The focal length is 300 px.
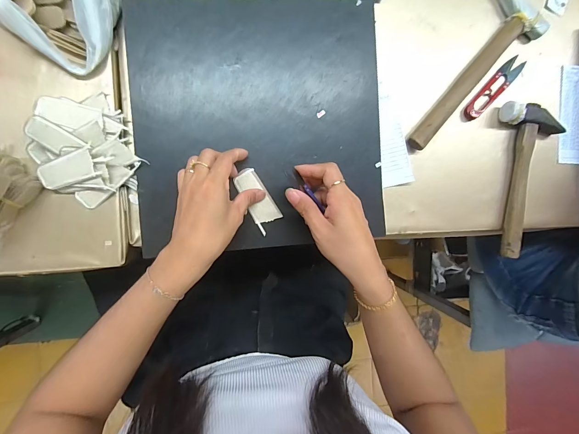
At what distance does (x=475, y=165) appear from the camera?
17.24 inches

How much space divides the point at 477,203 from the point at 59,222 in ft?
1.839

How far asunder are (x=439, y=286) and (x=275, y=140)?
0.859m

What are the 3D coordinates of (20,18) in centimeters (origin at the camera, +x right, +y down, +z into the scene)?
(-27.3, -20.2, 30.6)

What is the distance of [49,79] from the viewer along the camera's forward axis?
0.350 meters

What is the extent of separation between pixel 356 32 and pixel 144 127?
0.285 m

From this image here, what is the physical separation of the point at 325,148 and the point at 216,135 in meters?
0.136

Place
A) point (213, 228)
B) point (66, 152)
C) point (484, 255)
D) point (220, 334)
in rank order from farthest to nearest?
point (484, 255) > point (220, 334) > point (66, 152) > point (213, 228)

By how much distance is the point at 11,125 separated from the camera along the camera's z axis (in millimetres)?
347

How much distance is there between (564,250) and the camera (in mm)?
535

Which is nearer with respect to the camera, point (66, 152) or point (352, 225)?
point (352, 225)

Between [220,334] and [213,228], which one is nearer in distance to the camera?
[213,228]

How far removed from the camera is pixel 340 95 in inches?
14.92

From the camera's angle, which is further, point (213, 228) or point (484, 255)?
point (484, 255)

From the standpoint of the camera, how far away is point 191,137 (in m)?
0.360

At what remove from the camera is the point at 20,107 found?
1.135 feet

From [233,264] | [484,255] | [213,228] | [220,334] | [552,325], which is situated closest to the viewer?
[213,228]

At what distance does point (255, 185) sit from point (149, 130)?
0.455ft

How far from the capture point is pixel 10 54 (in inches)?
13.53

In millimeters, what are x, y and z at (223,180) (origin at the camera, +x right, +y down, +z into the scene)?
(-67, -37, 306)

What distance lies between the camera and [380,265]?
1.026 feet

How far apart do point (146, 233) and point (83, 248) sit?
81mm

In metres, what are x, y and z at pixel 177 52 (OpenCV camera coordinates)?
(-0.132, -0.193, 0.354)
